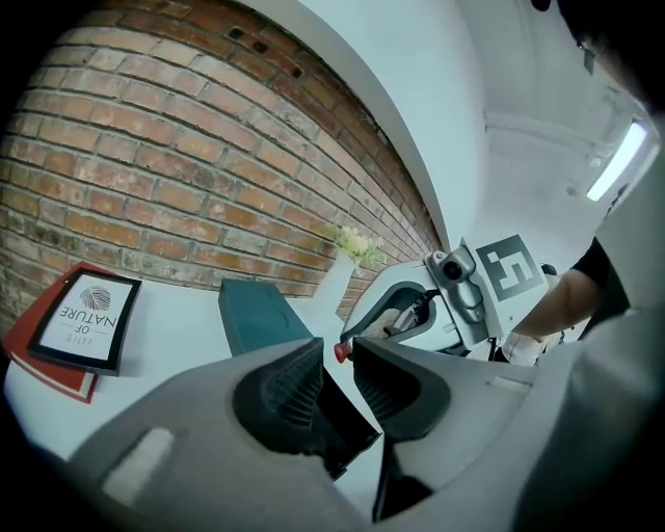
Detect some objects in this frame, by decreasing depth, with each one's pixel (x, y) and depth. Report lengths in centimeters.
1. white vase: [331, 289]; 48.6 cm
2. pale yellow flower: [355, 243]; 44.2 cm
3. teal box: [255, 315]; 29.2 cm

